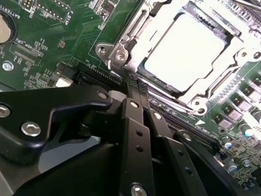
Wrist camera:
Operator: Report the depth value at the motherboard at [53, 24].
Robot: 13.7 cm
Operator: Depth reading at the cpu at [186, 51]?
Robot: 14.4 cm
Operator: What is the depth value of pixel [2, 2]?
Robot: 12.8 cm
Operator: distance from camera to pixel [141, 153]?
Robot: 7.9 cm
Operator: For my depth test, please say which of pixel [91, 101] and pixel [122, 145] is the farther object.
Robot: Pixel [91, 101]
